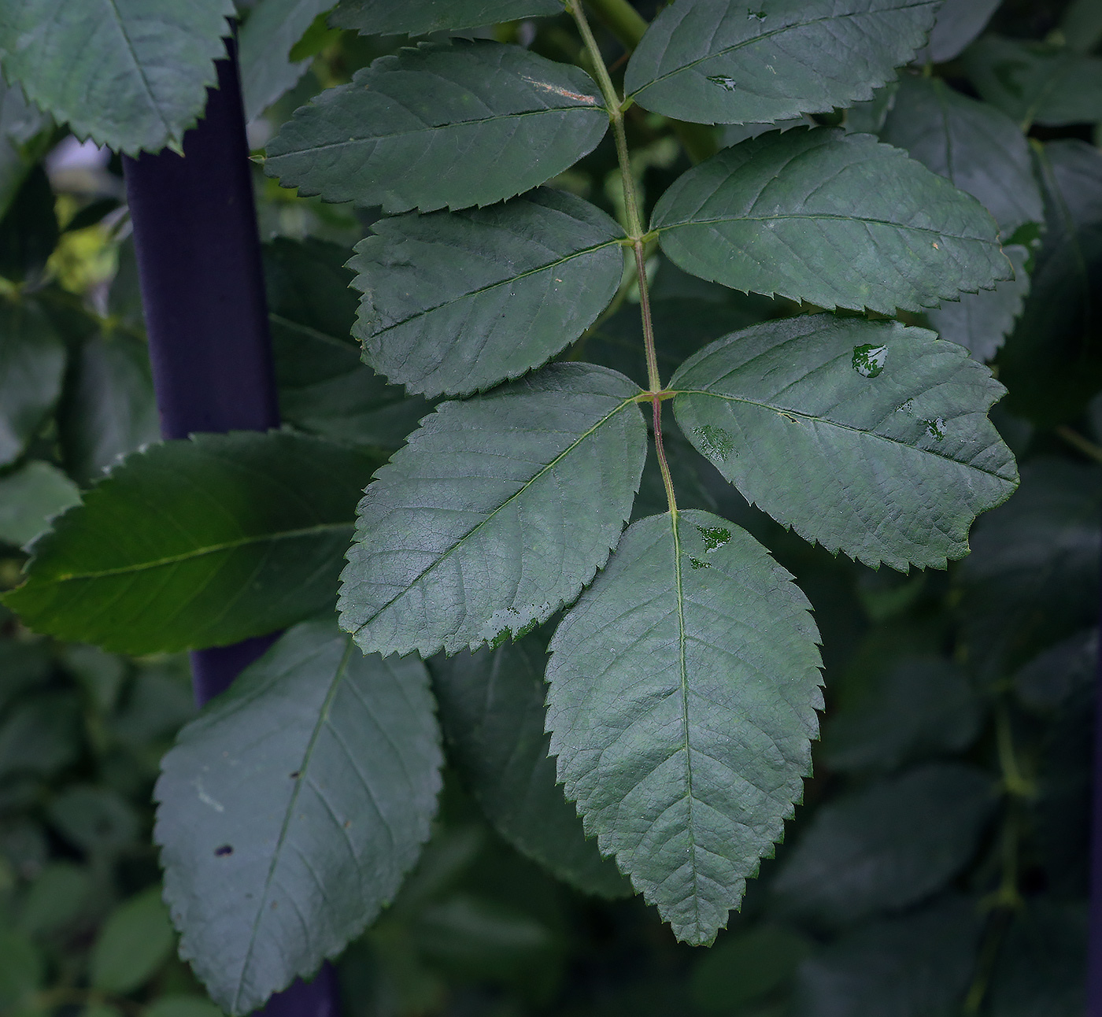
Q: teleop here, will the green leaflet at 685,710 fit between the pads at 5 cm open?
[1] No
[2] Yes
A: 2
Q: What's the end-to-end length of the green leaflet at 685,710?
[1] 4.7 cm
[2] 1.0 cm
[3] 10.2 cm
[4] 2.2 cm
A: 1
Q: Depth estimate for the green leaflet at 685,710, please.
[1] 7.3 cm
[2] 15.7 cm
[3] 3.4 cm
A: 2
